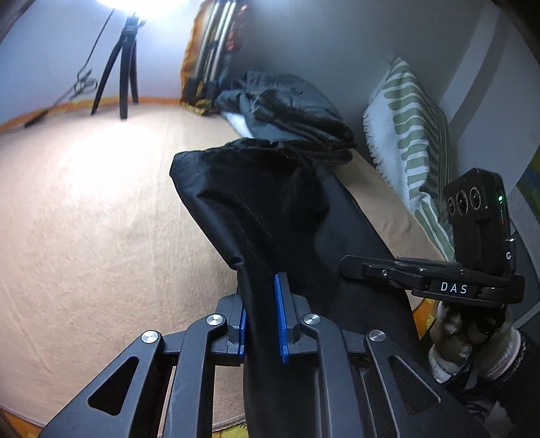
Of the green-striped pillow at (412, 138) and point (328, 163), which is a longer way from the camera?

The green-striped pillow at (412, 138).

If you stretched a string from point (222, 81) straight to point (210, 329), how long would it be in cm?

48 cm.

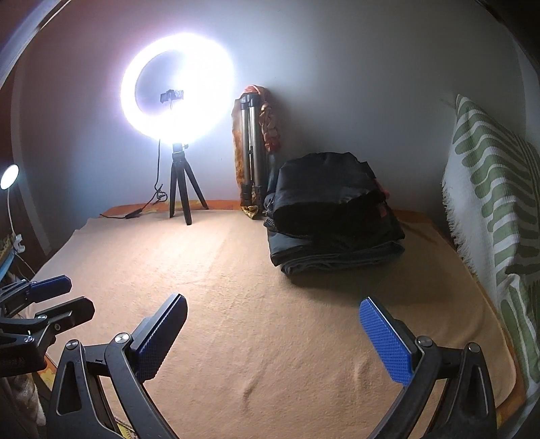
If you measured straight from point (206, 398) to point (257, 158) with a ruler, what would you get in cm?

47 cm.

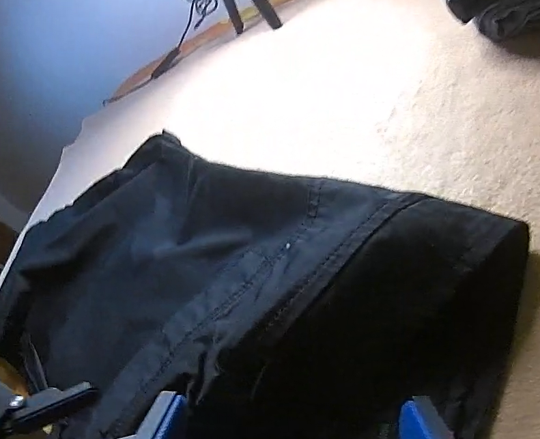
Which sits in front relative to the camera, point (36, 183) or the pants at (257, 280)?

The pants at (257, 280).

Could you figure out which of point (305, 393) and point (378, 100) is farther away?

Point (378, 100).

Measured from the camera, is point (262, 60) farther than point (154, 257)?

Yes.

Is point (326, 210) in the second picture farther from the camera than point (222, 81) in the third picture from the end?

No.

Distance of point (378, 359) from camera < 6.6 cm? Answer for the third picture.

No.

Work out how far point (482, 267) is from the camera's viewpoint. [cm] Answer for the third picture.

15 cm.

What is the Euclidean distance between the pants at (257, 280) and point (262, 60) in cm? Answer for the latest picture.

34 cm.

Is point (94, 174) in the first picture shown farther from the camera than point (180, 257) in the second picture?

No.

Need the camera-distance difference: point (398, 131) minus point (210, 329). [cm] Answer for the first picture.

50 cm.

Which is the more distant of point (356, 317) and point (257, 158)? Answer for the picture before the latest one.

Point (257, 158).

